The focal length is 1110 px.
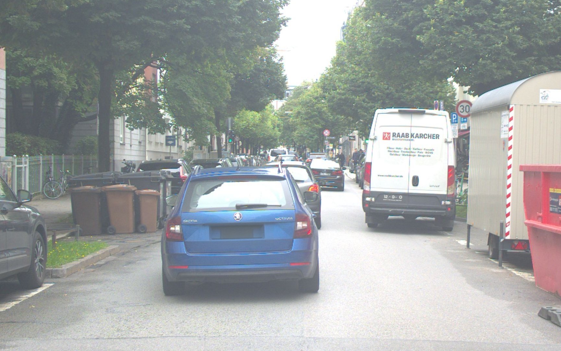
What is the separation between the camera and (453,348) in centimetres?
919

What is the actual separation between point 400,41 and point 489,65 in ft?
8.97

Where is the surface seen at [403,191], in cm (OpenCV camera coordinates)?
(263, 33, 2368)

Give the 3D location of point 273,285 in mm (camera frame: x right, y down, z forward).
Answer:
(-76, 1115, 11433)

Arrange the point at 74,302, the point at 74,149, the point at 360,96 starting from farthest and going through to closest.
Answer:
1. the point at 360,96
2. the point at 74,149
3. the point at 74,302

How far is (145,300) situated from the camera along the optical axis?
12.3 m

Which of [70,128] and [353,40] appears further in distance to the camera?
[353,40]

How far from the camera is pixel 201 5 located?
25.2m

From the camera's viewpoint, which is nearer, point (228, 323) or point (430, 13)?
point (228, 323)

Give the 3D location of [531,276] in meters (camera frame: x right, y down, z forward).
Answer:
(3.47, 1.40, 15.46)

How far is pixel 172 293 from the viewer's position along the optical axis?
1218cm

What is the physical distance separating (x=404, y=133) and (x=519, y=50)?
5681 mm

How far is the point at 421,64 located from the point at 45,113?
71.7 feet

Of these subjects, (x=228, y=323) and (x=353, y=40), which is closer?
(x=228, y=323)

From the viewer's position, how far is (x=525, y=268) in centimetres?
1660

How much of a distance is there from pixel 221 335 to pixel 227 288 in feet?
7.14

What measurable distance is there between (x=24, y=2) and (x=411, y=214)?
10731 mm

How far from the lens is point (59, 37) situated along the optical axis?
25.8 metres

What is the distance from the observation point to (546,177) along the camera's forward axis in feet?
45.6

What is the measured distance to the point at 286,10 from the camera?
96.0 ft

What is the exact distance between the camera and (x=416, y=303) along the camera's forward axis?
1198 cm

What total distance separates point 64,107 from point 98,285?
112 feet

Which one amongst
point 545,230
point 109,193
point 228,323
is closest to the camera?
point 228,323
